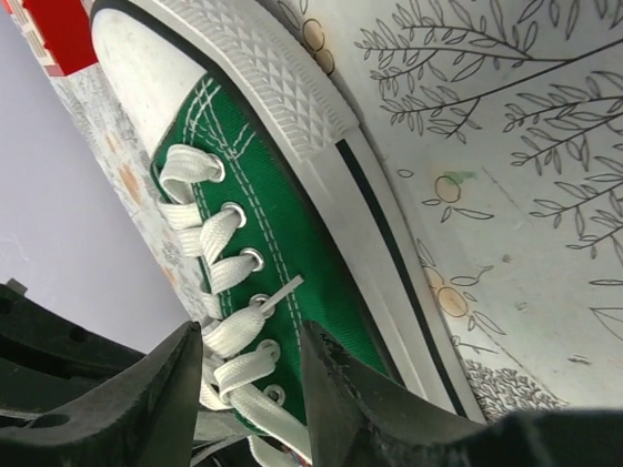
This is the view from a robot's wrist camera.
Only counting the approach direction, the shoe at (279,207) is forward of the fingertip plane by 28 millimeters.
Taken left-right from the claw, the shoe at (279,207) is located 9 millimeters to the right.
